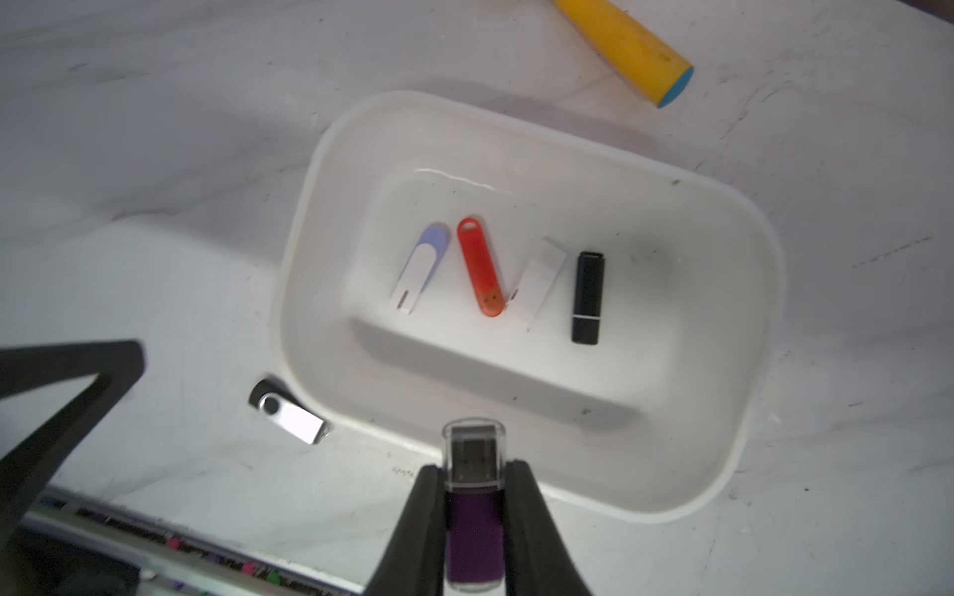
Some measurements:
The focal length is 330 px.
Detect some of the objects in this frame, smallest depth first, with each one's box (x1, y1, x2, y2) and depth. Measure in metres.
- yellow cylindrical object: [554, 0, 693, 107]; 0.202 m
- black usb flash drive: [571, 251, 605, 345]; 0.221 m
- white usb flash drive: [507, 238, 566, 328]; 0.226 m
- red usb flash drive: [458, 218, 505, 317]; 0.226 m
- white plastic bin: [273, 92, 784, 522]; 0.228 m
- blue white usb drive: [391, 224, 450, 314]; 0.228 m

